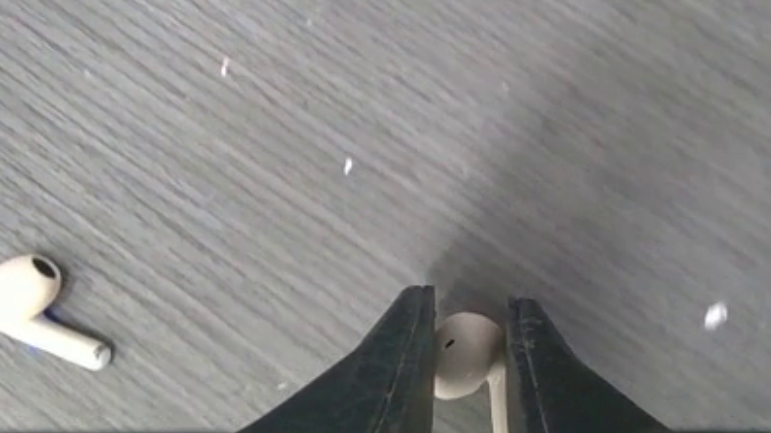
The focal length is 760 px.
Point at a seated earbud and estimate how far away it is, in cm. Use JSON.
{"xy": [6, 301], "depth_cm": 15.9}
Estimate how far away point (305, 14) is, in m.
0.158
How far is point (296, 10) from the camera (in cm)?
15.8
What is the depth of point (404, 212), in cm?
15.7
